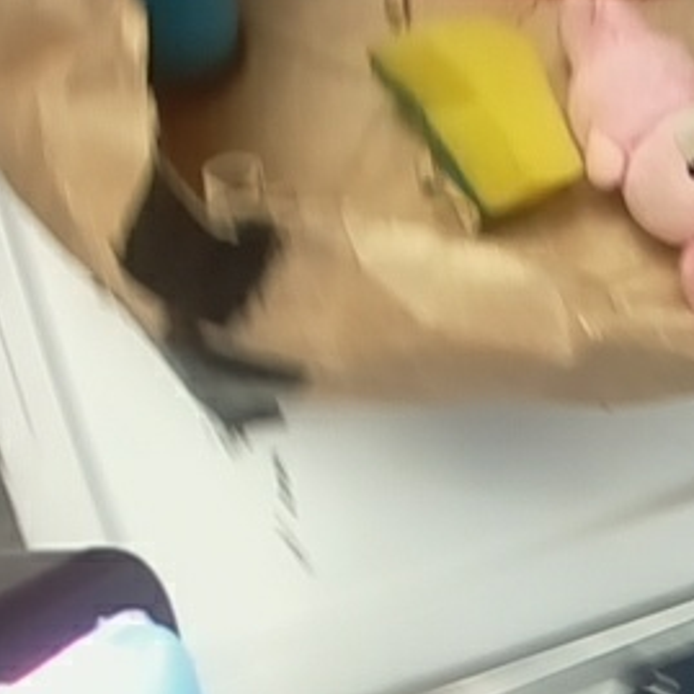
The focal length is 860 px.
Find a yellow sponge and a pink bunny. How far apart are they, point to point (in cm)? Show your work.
Yellow sponge: at (478, 119), depth ≈ 23.9 cm
Pink bunny: at (656, 140), depth ≈ 23.8 cm
Difference across the image ≈ 5.0 cm
Depth difference = 23.9 − 23.8 = 0.1 cm
Straight-line distance = √(difference across the image² + depth difference²) = √(5.0² + 0.1²) = 5.0 cm
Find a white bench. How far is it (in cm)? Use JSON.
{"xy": [532, 488], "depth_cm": 26.1}
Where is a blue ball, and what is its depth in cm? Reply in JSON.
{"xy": [187, 6], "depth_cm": 24.5}
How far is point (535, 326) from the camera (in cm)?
14.5
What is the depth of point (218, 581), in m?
0.265
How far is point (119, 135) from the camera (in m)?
0.157
